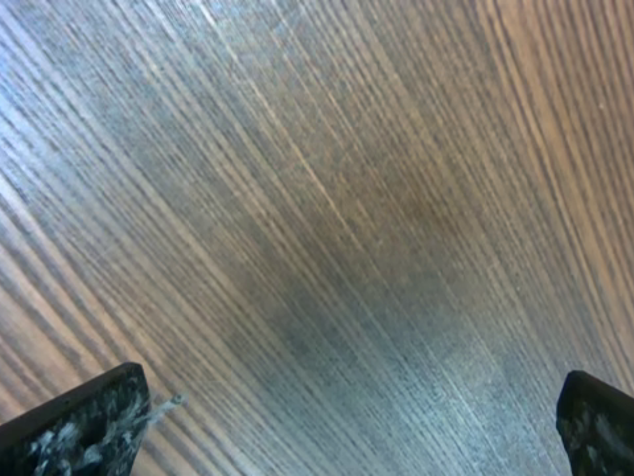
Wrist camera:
Between the spot at (74,123) and the spot at (526,409), the one lying at greater depth is the spot at (526,409).
The photo places the spot at (230,57) at a depth of 10.5 cm.
The straight-line distance between the spot at (230,57) and the spot at (157,455) is 11.6 cm.
Along the camera's viewing axis, the spot at (157,455) is 13.4 cm out.
The spot at (464,286) sits 12.5 cm from the camera.
The distance between the camera and the spot at (202,306) comes out to 12.2 cm.
